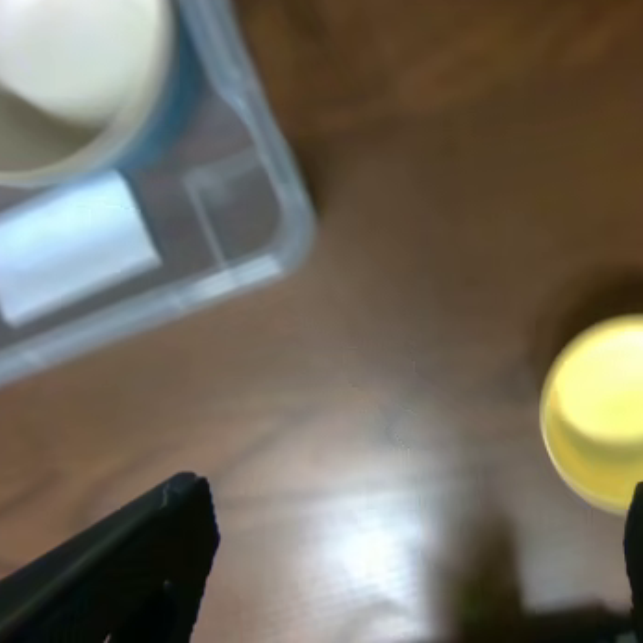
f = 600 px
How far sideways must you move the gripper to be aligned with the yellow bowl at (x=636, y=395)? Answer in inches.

It's 6.0 in right.

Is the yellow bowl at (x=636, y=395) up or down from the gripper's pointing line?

You'd move down.

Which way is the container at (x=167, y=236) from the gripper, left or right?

Easy: left.

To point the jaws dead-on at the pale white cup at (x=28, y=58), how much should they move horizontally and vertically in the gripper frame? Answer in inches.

Go 9.6 in left and 2.3 in up.

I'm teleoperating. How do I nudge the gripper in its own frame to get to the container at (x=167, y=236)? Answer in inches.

The gripper should go 6.8 in left, 2.2 in down and 12.9 in forward.

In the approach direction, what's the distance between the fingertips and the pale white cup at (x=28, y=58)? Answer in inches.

About 13.1 in along the axis.

